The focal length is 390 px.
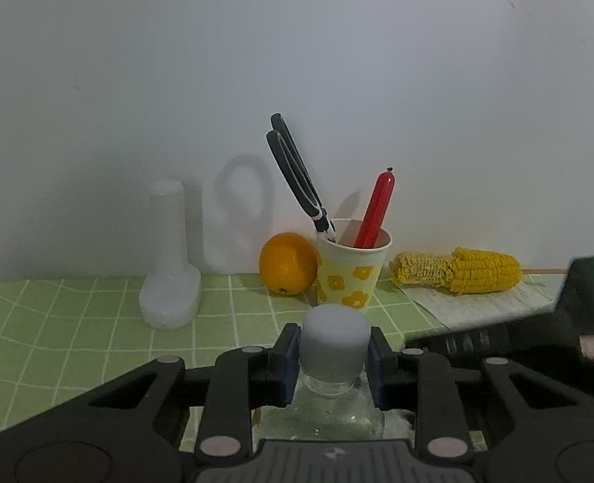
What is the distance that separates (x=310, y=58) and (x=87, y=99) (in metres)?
0.218

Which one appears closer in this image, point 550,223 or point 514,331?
point 514,331

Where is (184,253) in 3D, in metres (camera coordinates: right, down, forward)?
(-0.106, 0.011, 0.354)

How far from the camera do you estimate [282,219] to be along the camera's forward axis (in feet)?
1.327

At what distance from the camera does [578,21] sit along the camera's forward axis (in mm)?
351

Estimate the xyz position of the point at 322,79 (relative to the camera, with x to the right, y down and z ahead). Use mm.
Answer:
(22, -156, 349)

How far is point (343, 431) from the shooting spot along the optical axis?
0.432ft

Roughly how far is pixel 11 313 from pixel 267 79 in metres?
0.330

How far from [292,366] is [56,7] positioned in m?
0.378

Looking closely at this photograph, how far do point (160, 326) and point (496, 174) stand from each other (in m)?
0.414

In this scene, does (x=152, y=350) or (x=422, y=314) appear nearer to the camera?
(x=152, y=350)

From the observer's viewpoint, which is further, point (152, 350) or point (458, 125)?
point (458, 125)

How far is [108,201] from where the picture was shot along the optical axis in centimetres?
36.0

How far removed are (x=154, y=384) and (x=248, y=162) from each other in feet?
1.020

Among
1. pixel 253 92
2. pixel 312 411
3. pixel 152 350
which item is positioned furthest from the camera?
pixel 253 92

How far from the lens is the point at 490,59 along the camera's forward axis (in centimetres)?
36.2

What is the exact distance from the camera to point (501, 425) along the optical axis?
6.6 centimetres

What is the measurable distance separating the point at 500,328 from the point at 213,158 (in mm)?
298

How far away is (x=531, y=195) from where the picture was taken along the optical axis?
0.455m

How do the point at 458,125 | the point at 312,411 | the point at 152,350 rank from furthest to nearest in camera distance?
the point at 458,125
the point at 152,350
the point at 312,411

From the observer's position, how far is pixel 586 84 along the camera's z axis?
1.295 feet

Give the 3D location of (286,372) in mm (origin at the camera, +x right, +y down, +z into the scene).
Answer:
(-3, 37, 104)

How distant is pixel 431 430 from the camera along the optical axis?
63 mm
